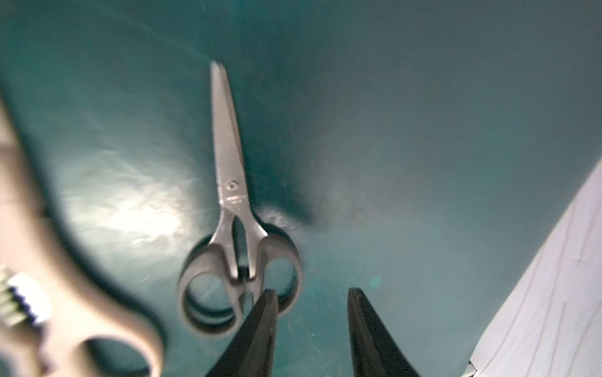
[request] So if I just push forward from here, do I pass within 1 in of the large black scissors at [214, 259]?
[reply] no
